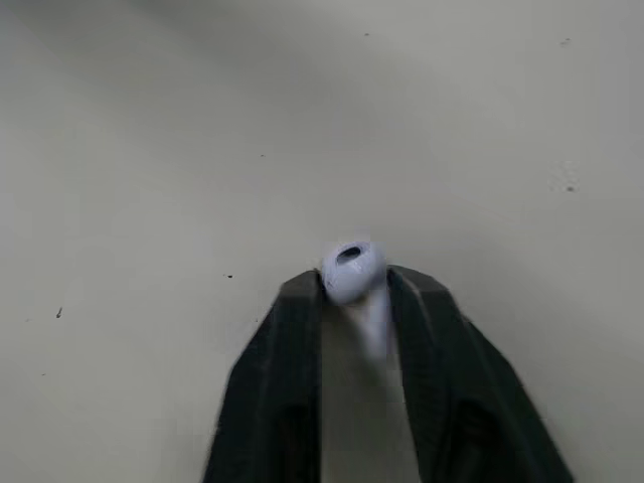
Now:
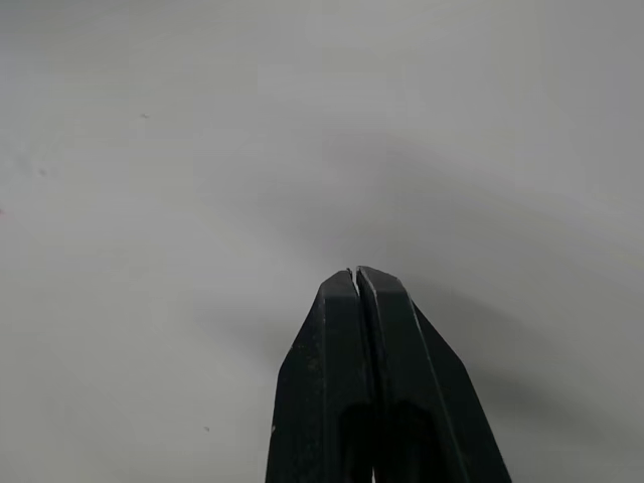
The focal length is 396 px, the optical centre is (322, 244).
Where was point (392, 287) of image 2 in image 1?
on the gripper
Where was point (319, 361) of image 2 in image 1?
on the gripper
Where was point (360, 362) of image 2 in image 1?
on the gripper
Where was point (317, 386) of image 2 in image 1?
on the gripper
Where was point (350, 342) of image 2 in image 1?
on the gripper
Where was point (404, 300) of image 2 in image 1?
on the gripper
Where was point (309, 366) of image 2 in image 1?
on the gripper
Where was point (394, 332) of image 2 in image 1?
on the gripper
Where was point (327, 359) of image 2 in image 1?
on the gripper
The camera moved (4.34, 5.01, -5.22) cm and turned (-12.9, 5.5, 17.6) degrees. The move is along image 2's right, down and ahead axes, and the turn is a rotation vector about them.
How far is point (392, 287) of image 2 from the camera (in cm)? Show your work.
Same point in image 1: it moves with the camera, so can't triangulate
Depth by eye ≈ 7.9 cm
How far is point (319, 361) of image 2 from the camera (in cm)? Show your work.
Same point in image 1: it moves with the camera, so can't triangulate
Depth by eye ≈ 6.4 cm
